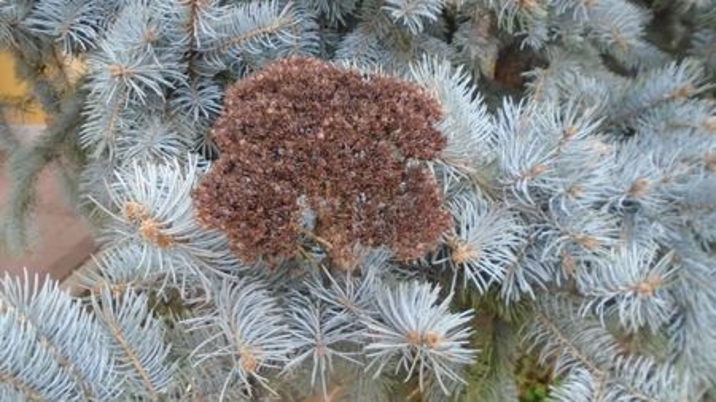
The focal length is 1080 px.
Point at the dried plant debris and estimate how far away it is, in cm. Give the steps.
Position in the image: (325, 162)
Opposite edges: (220, 159), (433, 178)
Size in the image = sqrt((433 - 220)^2 + (178 - 159)^2) = 214 px
Actual size: about 11.5 cm
Depth = focal length * actual size / size in the image = 1080 * 11.5 / 214 = 58.0 cm
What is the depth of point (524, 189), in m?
0.676
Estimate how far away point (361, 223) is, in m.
0.580
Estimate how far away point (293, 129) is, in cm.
57.9
